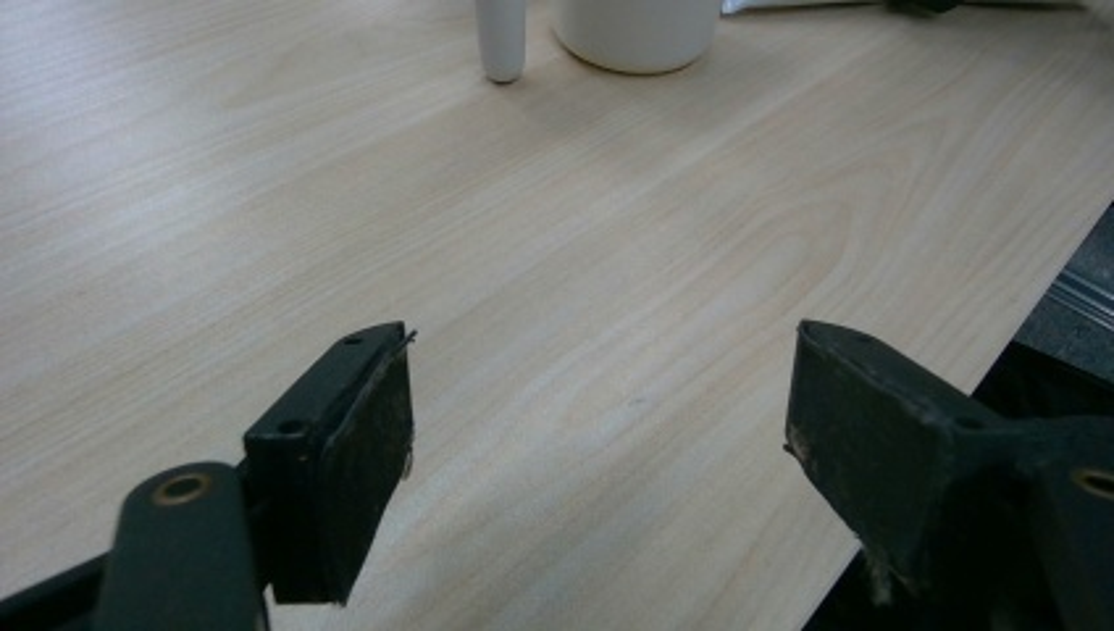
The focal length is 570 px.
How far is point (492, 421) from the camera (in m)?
0.142
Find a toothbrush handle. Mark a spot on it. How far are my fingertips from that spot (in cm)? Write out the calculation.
Where the fingertips would meet: at (605, 353), depth ~ 11.4 cm
Toothbrush handle: at (503, 40), depth ~ 20.8 cm
Forward = object depth - fingertip depth = 20.8 - 11.4 = 9.4 cm
Right of the fingertips ~ -2.9 cm
Down from the fingertips ~ -10.8 cm
Straight-line distance = sqrt(forward**2 + right**2 + down**2) = sqrt(9.4**2 + (-2.9)**2 + (-10.8)**2) = 14.6 cm
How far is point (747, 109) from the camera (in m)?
0.226
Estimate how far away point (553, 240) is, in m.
0.179
